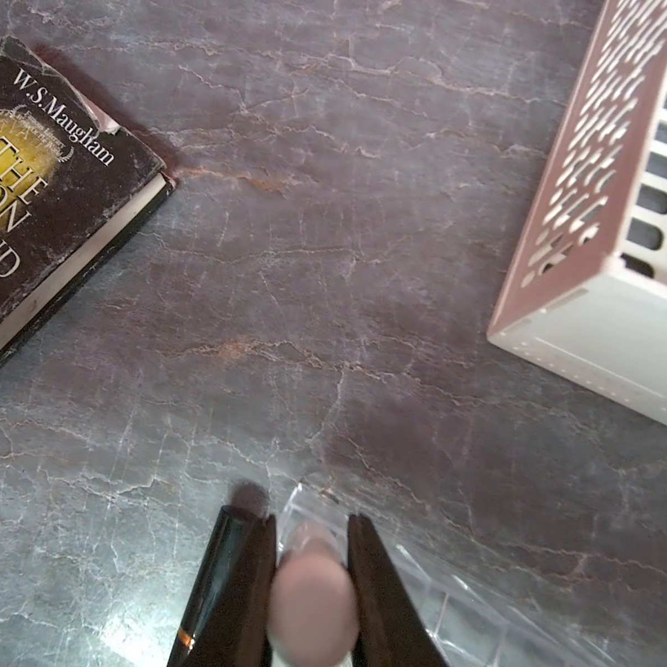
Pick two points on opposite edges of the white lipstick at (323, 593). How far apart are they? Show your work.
Physical size ~ 1.6 cm
Endpoints: (270, 593), (355, 593)
Size in the image = 355 - 270 = 85 px
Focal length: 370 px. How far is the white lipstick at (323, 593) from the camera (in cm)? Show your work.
Depth = focal length * physical size / size in the image = 370 * 1.6 / 85 = 7.0 cm
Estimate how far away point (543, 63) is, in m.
0.251
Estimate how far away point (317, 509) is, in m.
0.185
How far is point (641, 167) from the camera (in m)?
0.128
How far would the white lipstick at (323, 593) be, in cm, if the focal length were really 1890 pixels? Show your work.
Depth = focal length * physical size / size in the image = 1890 * 1.6 / 85 = 35.6 cm
